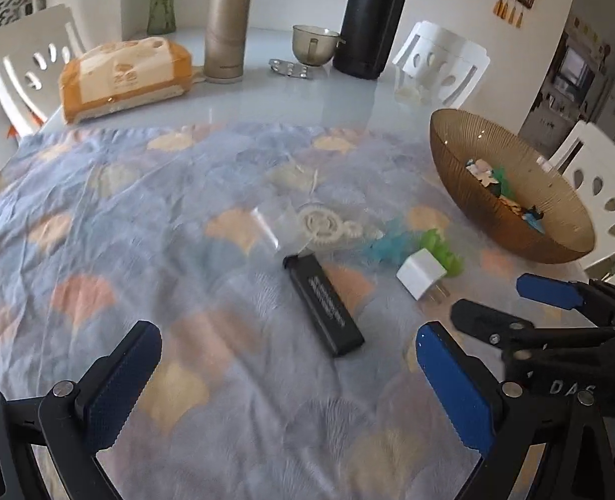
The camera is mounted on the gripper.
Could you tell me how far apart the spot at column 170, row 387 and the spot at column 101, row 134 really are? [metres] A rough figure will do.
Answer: 0.31 metres
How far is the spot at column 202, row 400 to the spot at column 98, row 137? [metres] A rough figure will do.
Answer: 0.32 metres
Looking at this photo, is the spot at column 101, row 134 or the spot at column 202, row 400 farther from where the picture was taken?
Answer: the spot at column 101, row 134
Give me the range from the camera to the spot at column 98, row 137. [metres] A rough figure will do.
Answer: 0.29 metres
